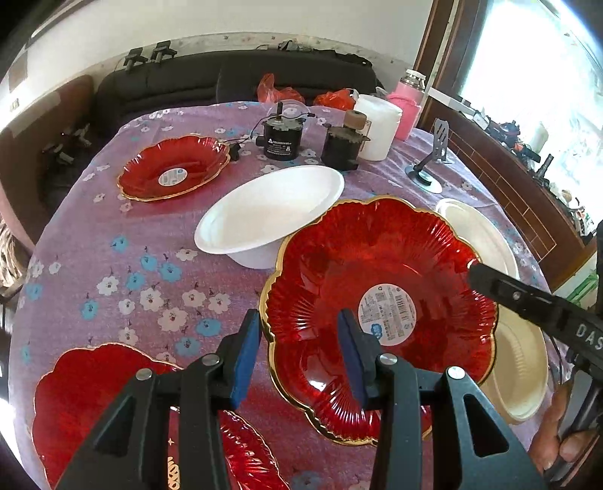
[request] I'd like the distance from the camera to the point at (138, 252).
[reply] 19.8 cm
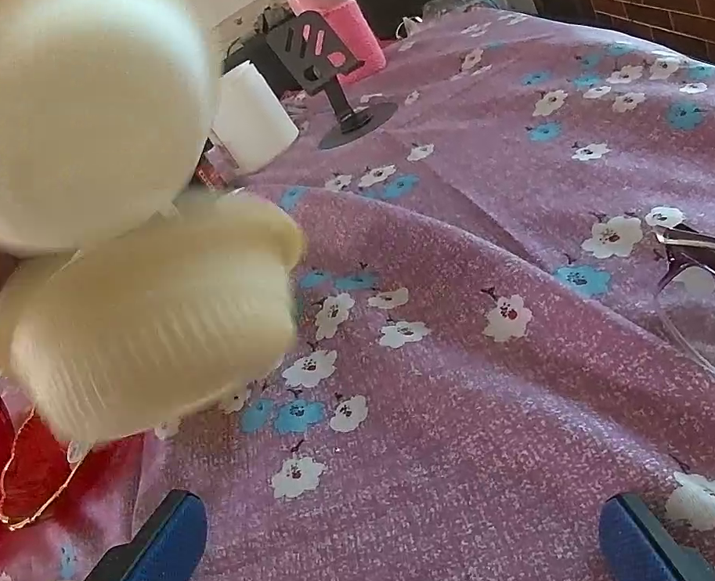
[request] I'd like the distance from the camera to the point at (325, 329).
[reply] 23.3 cm
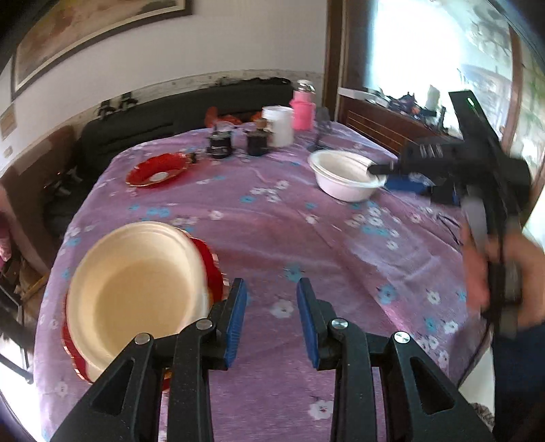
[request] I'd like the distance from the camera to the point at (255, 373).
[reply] 16.1 cm
